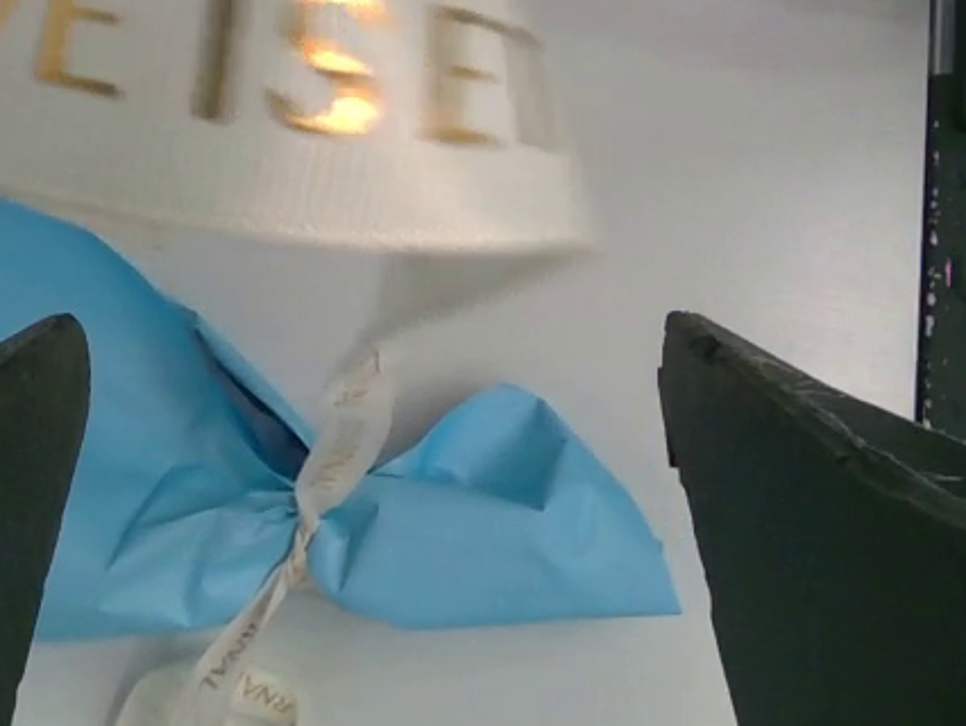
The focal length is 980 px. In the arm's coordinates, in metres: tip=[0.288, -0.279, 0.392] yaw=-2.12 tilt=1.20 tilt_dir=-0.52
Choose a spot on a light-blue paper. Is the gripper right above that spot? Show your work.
Light-blue paper: pixel (493, 532)
Spot straight below the gripper: (440, 473)
Gap right in the picture ≈ 0.024 m
Gap up in the picture ≈ -0.028 m
Picture right, in the arm's axes = (cos(yaw), sin(yaw)) = (cos(-2.12), sin(-2.12)) = (-0.522, -0.853)
Picture up, in the arm's axes = (-sin(yaw), cos(yaw)) = (0.853, -0.522)
Move = gap right × picture right + gap up × picture up = 0.024 × (-0.522, -0.853) + (-0.028) × (0.853, -0.522) = (-0.036, -0.006) m
Goal = tip + move = (0.288, -0.279) + (-0.036, -0.006) = (0.252, -0.285) m
Length of the move = √((-0.036)² + (-0.006)²) = 0.036 m
Lined up (within 0.02 m)? 0.036 ≥ 0.02, so no
